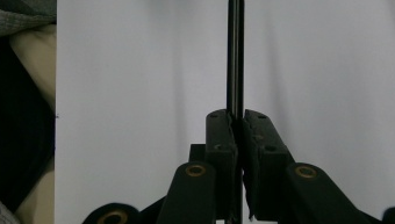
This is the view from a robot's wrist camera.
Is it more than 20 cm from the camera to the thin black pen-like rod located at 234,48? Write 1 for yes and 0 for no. 0
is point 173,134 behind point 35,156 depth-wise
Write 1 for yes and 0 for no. 0
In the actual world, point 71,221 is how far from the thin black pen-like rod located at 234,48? 18.3 cm
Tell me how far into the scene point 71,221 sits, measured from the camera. 19.4 cm
